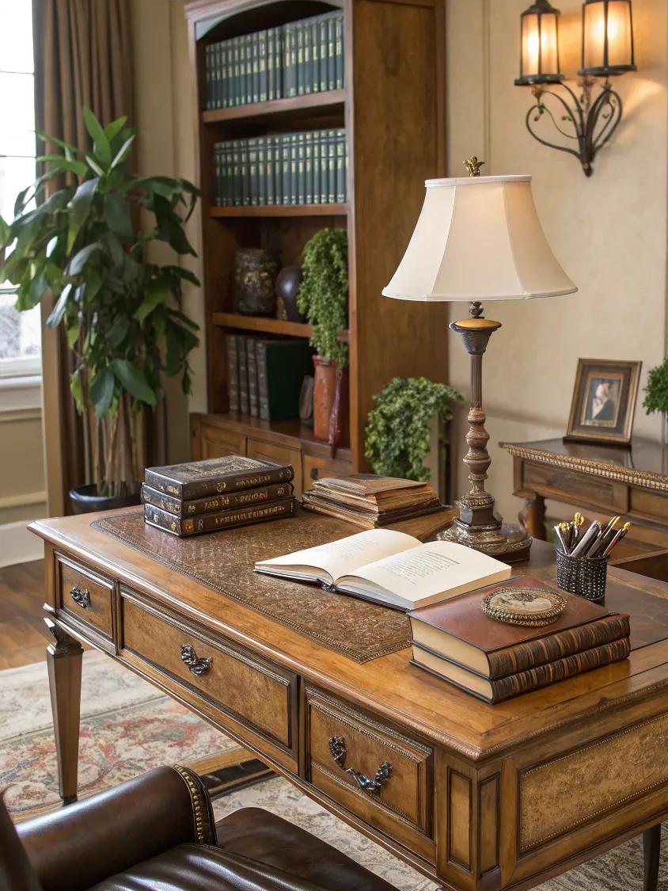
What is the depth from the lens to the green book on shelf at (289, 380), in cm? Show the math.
Edge pixels: (287, 338), (287, 421)
Physical size across the view ≈ 34.6 cm
Size in pixels = 421 - 338 = 83 px
Focal length ≈ 1160 px
Depth = focal length * physical size / size in pixels = 1160 * 34.6 / 83 = 483.6 cm
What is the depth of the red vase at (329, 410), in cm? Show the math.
Edge pixels: (331, 361), (331, 453)
Physical size across the view ≈ 34.5 cm
Size in pixels = 453 - 361 = 92 px
Depth = focal length * physical size / size in pixels = 1160 * 34.5 / 92 = 435.0 cm
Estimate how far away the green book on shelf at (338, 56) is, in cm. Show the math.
Edge pixels: (338, 13), (338, 89)
Physical size across the view ≈ 26.6 cm
Size in pixels = 89 - 13 = 76 px
Depth = focal length * physical size / size in pixels = 1160 * 26.6 / 76 = 406.0 cm
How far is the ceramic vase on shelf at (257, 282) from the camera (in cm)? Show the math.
Edge pixels: (255, 248), (254, 316)
Physical size across the view ≈ 28.7 cm
Size in pixels = sqrt((255 - 254)^2 + (316 - 248)^2) = 68 px
Depth = focal length * physical size / size in pixels = 1160 * 28.7 / 68 = 489.6 cm
